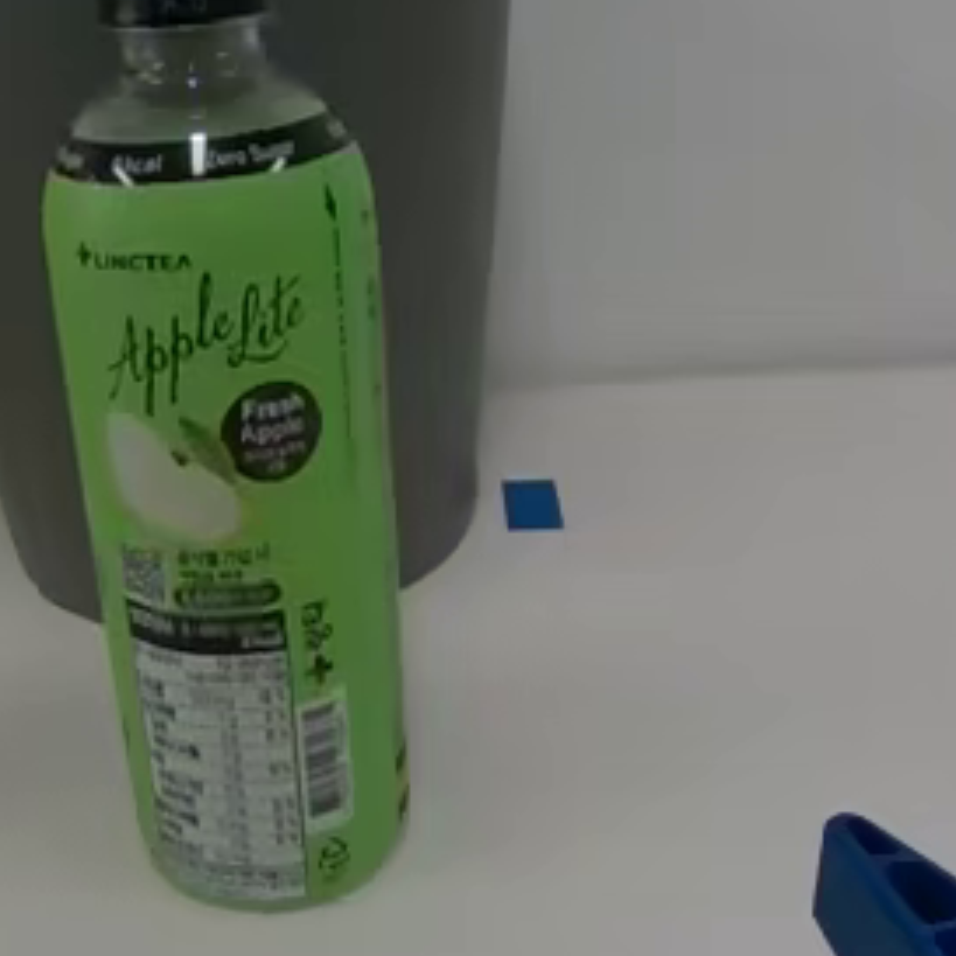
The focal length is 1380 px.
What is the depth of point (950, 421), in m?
0.503
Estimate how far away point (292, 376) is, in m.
0.245
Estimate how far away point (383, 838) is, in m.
0.308
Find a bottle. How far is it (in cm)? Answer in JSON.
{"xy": [211, 253], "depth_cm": 23.2}
